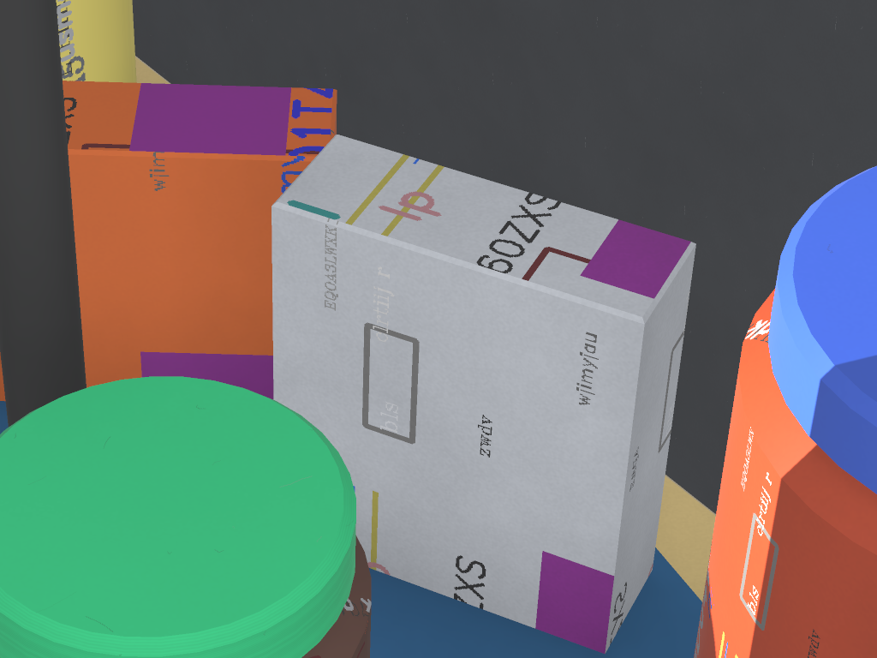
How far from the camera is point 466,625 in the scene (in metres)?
0.480

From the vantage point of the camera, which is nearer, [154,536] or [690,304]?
[154,536]

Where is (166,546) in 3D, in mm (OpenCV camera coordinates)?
(-41, 33, 352)

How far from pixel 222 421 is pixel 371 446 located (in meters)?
0.097

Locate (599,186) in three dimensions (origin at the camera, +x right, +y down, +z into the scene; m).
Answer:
(0.069, -0.062, 1.010)

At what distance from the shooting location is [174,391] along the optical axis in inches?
14.94

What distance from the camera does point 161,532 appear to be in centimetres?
35.5

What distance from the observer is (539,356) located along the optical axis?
43.5 cm

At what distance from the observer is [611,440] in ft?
1.441

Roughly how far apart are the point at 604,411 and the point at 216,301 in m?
0.110

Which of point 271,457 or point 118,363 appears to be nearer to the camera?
point 271,457

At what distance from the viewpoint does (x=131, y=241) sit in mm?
498

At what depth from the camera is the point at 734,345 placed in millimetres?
979

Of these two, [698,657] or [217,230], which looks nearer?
[698,657]

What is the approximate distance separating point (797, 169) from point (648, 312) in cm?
49.7

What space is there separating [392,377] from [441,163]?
0.652 metres

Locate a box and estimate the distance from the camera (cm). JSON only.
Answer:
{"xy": [484, 379], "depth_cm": 44.4}

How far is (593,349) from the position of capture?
1.404 ft
